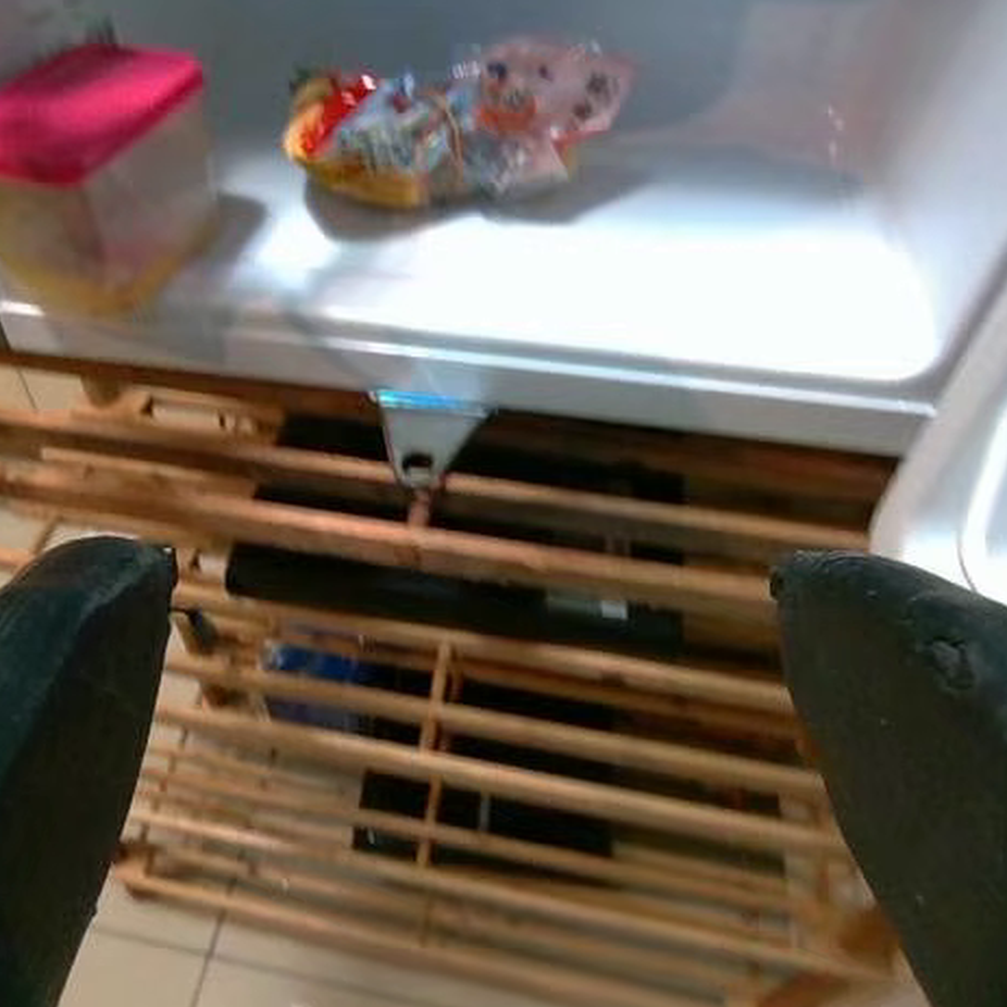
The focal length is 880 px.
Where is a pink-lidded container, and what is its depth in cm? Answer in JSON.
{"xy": [79, 164], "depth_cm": 28.9}
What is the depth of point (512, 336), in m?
0.322
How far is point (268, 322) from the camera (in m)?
0.340
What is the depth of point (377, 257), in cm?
35.7
